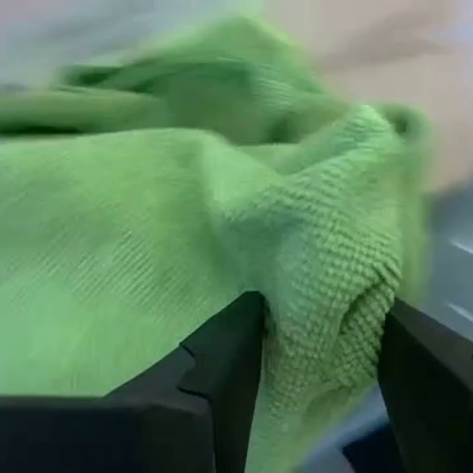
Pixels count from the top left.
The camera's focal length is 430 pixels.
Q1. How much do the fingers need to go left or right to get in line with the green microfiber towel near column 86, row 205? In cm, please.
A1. 8.2 cm left

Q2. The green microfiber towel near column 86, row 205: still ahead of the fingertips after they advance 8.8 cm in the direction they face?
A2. No

